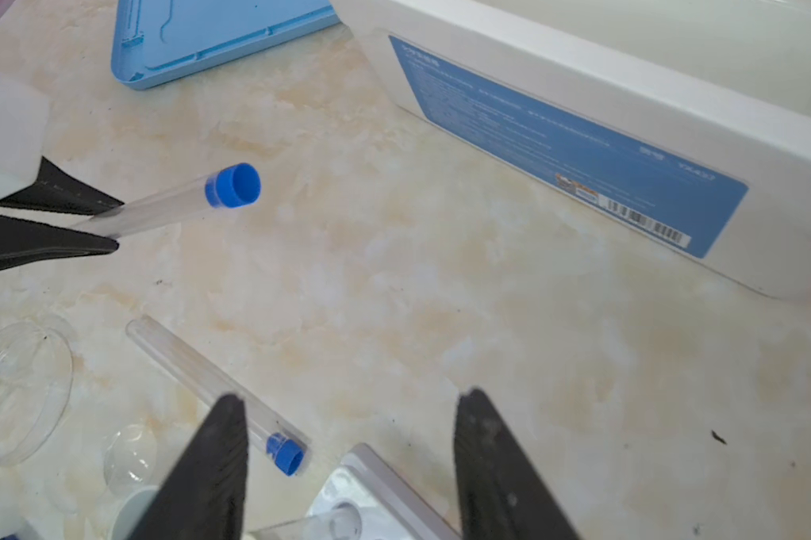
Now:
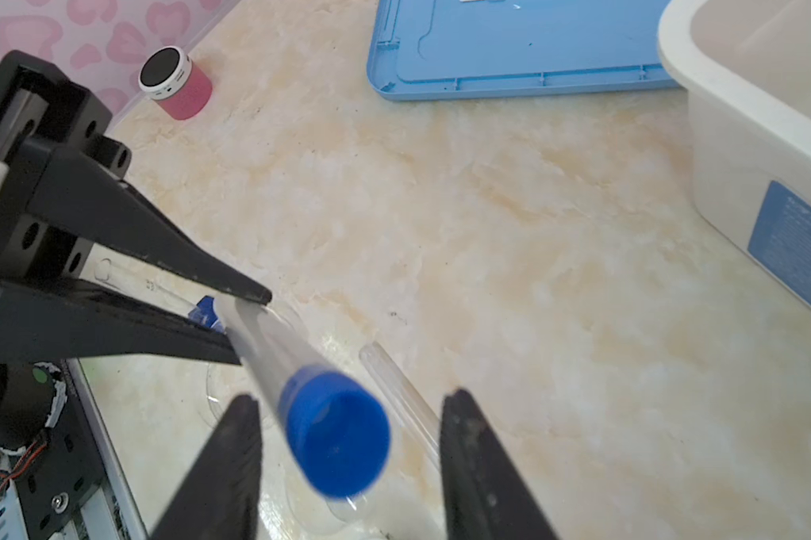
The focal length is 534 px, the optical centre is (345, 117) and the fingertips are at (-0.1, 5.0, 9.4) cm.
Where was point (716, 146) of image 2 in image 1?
[352, 22]
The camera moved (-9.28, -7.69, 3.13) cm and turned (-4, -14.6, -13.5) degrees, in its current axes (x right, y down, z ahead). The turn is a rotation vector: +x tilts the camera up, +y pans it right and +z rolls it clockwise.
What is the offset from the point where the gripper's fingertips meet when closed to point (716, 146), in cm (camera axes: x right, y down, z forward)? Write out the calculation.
In image 1: (352, 22)
Lens distortion: small
Without the rotation = (352, 22) rotated by (4, 14.6, 13.5) degrees = (520, -1)
Shift in x = 520 − 716 = -196 px
Pixels from centre = 520 − 345 = 175 px
Depth = (focal length × move right − pixels from centre × move ahead) ÷ shift = (534 × (-9.28) − 175 × 3.13) ÷ (-196) = (-4955.52 − 547.75) ÷ (-196) = -5503.27 ÷ (-196) = 28.1 cm
Right of the camera = (x − centre x) × depth ÷ focal length = (716 − 345) × 28.1 ÷ 534 = 19.5 cm
Down from the camera = (y − centre y) × depth ÷ focal length = (146 − 117) × 28.1 ÷ 534 = 1.5 cm
From the fingertips = (right, down, depth) − fingertips = (19.5, 1.5, 28.1) − (-0.1, 5.0, 9.4) = (19.6, -3.5, 18.7) cm
Would the fingertips close on that exact spot? no
